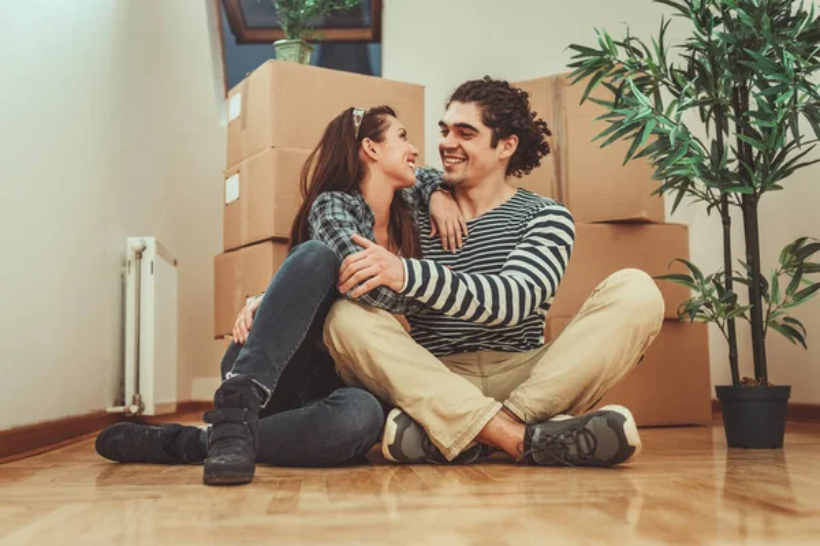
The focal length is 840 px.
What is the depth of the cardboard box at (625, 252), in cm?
238.5
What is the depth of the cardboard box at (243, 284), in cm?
224.0
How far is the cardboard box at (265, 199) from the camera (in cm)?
211.7
